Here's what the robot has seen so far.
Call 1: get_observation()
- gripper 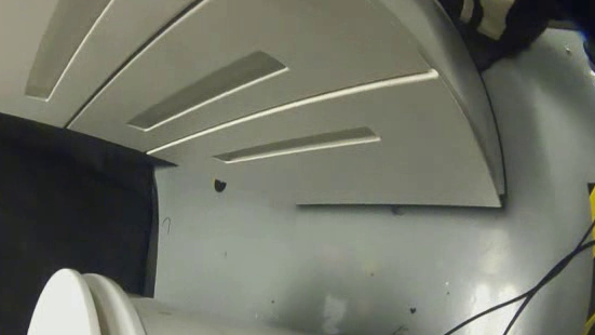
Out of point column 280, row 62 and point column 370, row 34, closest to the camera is point column 370, row 34.
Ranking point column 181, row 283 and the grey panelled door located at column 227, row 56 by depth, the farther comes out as point column 181, row 283.
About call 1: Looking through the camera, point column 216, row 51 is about 17.8 cm away.
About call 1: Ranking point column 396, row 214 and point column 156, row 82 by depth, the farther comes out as point column 396, row 214.
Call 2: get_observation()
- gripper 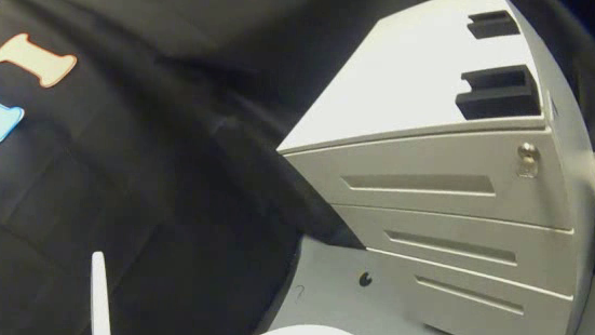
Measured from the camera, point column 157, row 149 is 98.9 cm away.
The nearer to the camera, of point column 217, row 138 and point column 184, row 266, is point column 184, row 266.
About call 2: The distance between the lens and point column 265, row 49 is 95.8 cm.
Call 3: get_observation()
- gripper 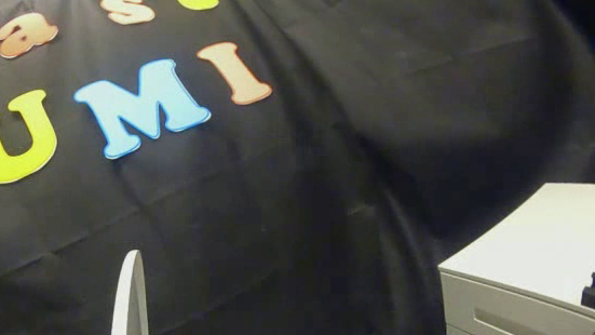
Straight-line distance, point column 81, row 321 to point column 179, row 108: 75.7 cm.
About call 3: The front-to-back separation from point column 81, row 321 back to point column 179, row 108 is 34.7 cm.
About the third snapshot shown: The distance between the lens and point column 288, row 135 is 118.7 cm.
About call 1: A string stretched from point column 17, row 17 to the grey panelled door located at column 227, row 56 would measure 11.9 cm.
